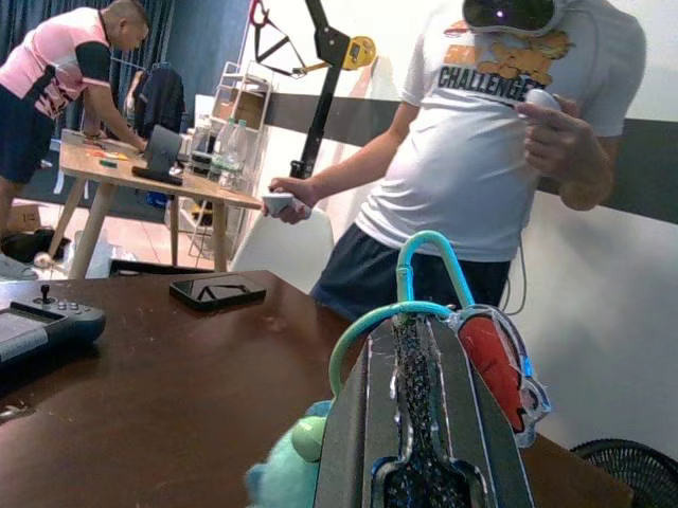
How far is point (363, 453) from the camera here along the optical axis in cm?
6.7

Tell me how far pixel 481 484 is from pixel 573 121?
641 millimetres

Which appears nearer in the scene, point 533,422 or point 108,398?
point 533,422

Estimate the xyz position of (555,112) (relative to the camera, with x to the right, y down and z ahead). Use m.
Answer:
(0.291, -0.193, 0.589)

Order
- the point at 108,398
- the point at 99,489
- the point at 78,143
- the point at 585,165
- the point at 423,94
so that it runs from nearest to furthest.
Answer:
the point at 99,489 → the point at 108,398 → the point at 585,165 → the point at 423,94 → the point at 78,143

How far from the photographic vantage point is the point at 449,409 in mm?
76

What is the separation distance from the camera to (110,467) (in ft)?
1.116

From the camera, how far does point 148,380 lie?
0.460m

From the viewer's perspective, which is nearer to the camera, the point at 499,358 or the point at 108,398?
the point at 499,358

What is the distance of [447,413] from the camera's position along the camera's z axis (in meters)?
0.075

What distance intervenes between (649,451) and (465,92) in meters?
0.779

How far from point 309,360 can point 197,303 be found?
19.8cm

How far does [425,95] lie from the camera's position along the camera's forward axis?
0.834 metres

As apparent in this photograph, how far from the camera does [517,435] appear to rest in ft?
0.312

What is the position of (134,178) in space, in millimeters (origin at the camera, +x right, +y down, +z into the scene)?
(-685, -245, 1400)

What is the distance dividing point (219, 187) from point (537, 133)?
1.330 metres

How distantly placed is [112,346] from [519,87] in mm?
713

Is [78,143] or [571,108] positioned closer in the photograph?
[571,108]

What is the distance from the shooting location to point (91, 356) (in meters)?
0.469

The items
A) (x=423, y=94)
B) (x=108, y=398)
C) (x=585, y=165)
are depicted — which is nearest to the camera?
(x=108, y=398)

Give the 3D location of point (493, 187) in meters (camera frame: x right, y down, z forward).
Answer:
(0.260, -0.115, 0.751)

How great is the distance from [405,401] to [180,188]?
154.9cm

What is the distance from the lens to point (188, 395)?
0.456 m
